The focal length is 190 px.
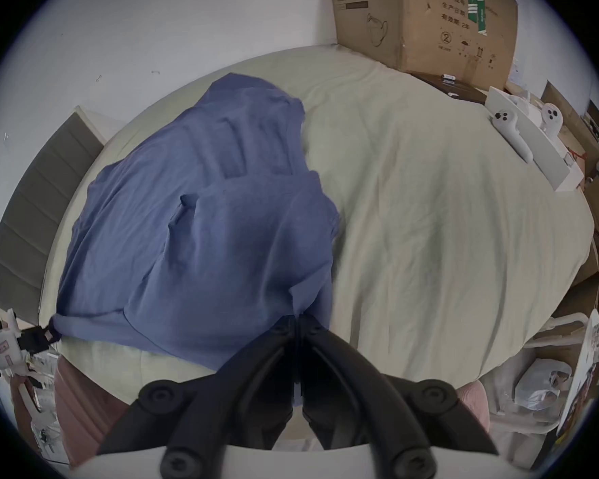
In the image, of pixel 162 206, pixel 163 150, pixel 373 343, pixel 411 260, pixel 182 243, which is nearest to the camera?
pixel 373 343

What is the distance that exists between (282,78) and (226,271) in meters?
0.466

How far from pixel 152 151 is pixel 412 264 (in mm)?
470

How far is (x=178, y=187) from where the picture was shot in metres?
0.217

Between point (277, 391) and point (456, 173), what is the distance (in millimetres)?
255

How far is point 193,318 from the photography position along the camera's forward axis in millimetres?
126

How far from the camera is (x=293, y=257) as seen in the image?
0.441ft

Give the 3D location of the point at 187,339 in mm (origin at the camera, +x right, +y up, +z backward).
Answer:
(-88, -79, -121)

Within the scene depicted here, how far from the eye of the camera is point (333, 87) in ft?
0.944

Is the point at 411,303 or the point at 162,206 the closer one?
the point at 411,303

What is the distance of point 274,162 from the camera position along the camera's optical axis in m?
0.204

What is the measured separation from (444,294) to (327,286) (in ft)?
0.314

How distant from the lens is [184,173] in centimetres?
22.6

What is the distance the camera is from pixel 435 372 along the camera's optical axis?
0.316 feet

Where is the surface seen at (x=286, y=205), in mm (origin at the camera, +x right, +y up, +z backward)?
(-11, 27, -152)

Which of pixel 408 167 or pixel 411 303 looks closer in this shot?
pixel 411 303

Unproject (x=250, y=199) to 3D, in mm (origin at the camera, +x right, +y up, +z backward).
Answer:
(-41, 33, -155)

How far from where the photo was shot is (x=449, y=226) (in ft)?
0.465

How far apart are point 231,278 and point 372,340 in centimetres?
11.2

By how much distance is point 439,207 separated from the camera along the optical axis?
0.151m

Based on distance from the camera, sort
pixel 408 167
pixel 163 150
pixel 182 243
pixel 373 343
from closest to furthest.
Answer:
pixel 373 343
pixel 182 243
pixel 408 167
pixel 163 150

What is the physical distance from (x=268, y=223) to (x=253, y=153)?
0.115 meters
